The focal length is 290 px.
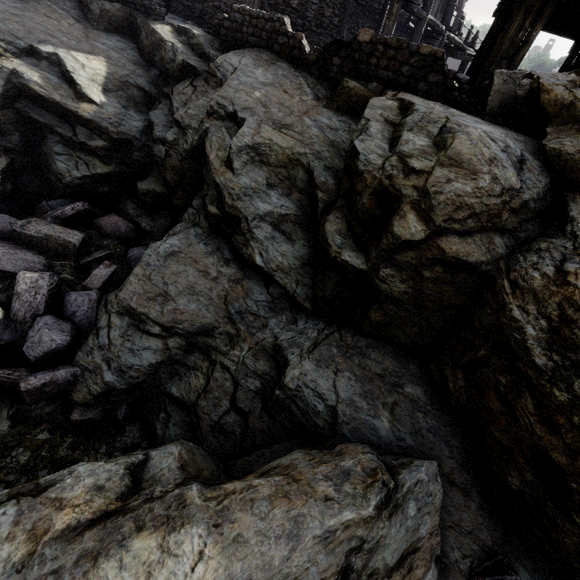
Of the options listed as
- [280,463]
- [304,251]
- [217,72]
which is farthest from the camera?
[217,72]

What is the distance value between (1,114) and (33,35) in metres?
1.93

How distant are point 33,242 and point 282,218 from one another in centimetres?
522

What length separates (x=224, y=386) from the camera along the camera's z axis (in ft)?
16.1

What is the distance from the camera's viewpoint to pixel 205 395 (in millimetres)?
4918

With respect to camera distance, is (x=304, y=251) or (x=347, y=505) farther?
(x=304, y=251)

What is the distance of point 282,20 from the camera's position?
6.75m

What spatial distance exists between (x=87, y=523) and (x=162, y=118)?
8.49 m

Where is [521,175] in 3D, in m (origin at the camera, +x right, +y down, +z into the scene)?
(2.98, -1.47, 3.73)

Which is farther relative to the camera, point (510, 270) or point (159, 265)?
point (159, 265)

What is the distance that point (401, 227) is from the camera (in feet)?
12.1

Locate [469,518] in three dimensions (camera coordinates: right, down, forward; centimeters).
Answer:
(242, 307, 389)

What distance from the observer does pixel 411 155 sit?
12.1 ft

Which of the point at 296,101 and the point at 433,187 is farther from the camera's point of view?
the point at 296,101

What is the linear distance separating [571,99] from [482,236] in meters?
2.17

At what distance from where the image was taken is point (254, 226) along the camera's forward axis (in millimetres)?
5543

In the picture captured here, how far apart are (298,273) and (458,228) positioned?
2635 mm

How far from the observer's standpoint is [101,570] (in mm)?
2137

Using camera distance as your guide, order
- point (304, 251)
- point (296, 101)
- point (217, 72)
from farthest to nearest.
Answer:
1. point (217, 72)
2. point (296, 101)
3. point (304, 251)

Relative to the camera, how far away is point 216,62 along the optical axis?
7.20 meters

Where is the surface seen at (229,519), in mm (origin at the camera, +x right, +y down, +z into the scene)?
(-508, 1936, 2443)

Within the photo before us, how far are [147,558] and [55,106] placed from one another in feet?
29.5

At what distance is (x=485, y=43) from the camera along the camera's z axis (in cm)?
1050
